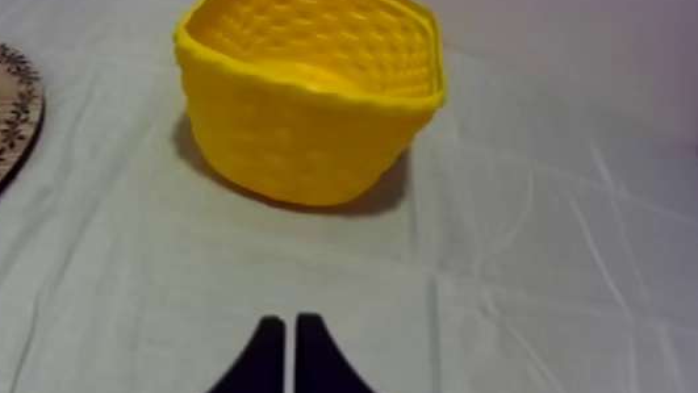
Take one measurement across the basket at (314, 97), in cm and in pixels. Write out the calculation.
Real size ≈ 16.5 cm
Opposite edges: (187, 99), (443, 99)
Apparent size = 443 - 187 = 256 px
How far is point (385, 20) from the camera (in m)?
0.44
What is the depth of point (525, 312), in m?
0.35
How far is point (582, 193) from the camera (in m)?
0.47
